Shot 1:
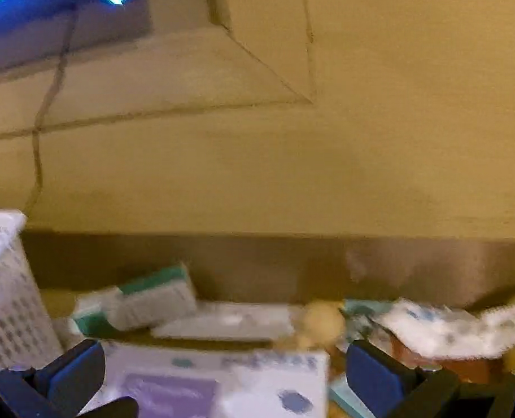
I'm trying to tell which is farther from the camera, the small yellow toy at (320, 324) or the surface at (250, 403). small yellow toy at (320, 324)
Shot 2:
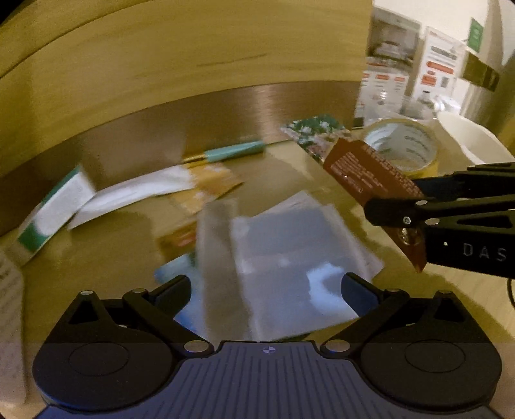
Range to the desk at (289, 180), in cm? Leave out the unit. 24.9
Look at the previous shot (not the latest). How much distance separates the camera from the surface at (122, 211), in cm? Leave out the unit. 39.2
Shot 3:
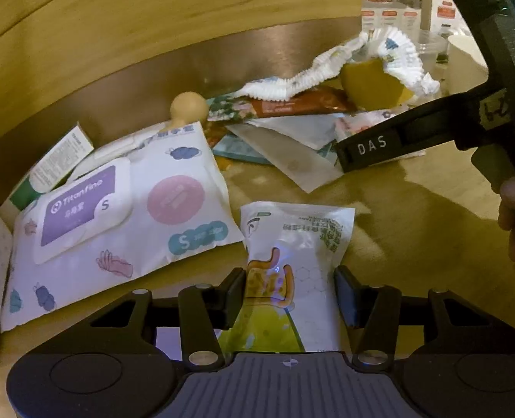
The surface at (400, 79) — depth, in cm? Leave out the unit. 20.6
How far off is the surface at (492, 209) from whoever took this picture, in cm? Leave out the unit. 17.2
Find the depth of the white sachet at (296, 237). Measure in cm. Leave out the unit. 16.0
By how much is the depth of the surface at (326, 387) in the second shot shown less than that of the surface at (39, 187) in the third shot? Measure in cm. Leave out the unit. 22.4
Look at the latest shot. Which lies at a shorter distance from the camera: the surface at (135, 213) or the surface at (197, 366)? surface at (197, 366)
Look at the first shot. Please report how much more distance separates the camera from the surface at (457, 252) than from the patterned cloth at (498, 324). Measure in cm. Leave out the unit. 4.9
